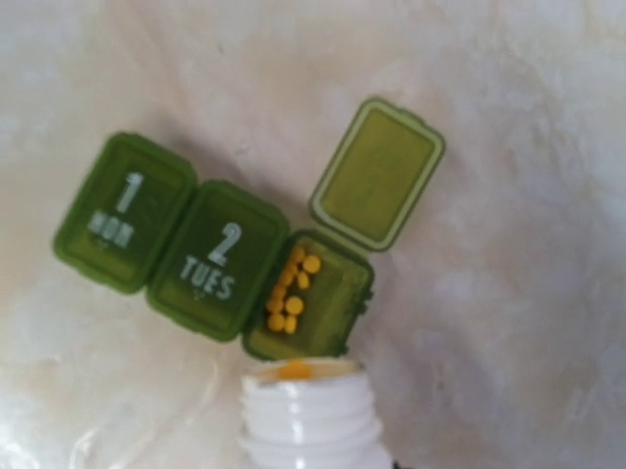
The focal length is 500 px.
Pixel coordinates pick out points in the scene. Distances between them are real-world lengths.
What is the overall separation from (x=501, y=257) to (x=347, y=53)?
0.096 metres

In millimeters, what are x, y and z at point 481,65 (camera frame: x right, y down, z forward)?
(70, -68, 189)

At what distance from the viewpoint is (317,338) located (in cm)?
14.4

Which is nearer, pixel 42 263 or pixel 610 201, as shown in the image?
pixel 42 263

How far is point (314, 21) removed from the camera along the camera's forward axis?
0.570 ft

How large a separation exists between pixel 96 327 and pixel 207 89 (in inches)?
3.40

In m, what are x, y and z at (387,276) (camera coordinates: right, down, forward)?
(0.028, 0.014, 0.173)

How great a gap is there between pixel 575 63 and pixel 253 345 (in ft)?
0.605

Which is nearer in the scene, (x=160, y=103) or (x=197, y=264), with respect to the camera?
(x=197, y=264)

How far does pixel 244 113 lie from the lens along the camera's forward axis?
0.543 ft

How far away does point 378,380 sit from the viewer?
16.9 centimetres

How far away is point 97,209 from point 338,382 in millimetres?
87

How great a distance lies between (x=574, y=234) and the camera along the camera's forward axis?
194 mm

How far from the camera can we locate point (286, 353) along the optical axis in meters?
0.142

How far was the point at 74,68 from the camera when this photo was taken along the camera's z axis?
153 mm

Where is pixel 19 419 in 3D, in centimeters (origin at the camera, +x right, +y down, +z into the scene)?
(-9.3, 5.9, 14.1)

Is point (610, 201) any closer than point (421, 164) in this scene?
No

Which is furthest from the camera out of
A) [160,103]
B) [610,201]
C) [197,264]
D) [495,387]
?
[610,201]

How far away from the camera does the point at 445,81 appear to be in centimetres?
18.5

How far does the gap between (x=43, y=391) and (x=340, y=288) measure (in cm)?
10.0

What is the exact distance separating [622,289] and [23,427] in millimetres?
241

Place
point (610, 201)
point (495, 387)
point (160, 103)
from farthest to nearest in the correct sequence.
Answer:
point (610, 201) > point (495, 387) > point (160, 103)

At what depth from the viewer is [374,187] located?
0.480ft
